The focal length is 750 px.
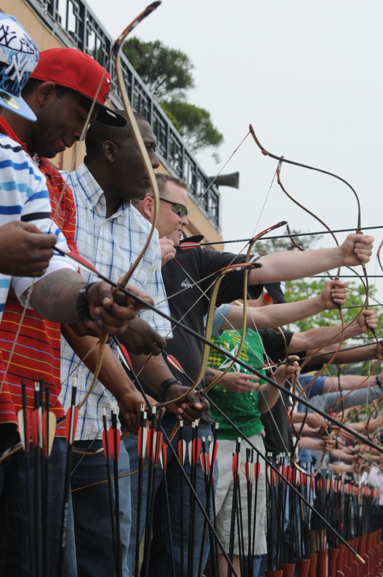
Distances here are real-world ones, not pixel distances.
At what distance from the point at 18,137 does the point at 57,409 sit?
0.68 metres

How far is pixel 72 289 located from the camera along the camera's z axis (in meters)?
1.46

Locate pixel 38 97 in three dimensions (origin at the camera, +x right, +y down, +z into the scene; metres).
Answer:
(-0.39, -0.49, 1.94)

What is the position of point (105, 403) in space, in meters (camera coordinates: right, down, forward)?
(-0.26, 0.34, 2.25)

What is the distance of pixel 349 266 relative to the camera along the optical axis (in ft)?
10.0

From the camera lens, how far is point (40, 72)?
1950mm

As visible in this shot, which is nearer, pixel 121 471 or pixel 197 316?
pixel 121 471

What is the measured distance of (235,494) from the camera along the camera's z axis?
2393 millimetres

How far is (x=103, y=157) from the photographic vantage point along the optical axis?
2.67 meters

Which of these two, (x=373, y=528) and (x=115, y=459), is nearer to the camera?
(x=115, y=459)

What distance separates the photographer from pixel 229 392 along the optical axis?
3645 mm

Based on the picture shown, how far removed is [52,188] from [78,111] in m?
0.21

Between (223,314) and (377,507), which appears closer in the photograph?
(223,314)

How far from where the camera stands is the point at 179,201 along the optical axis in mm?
3270

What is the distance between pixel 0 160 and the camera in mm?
1511

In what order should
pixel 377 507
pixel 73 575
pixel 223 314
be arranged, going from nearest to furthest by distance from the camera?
1. pixel 73 575
2. pixel 223 314
3. pixel 377 507

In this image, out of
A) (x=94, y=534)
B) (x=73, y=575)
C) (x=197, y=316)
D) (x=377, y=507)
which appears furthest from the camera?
(x=377, y=507)

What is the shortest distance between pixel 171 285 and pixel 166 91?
93.1 feet

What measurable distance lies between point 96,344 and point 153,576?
3.58 ft

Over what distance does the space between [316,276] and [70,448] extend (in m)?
2.29

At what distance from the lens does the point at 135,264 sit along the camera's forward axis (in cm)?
132

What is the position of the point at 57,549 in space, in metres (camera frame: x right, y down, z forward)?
(-0.31, 0.60, 1.72)

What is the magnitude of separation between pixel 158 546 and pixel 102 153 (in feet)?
4.67
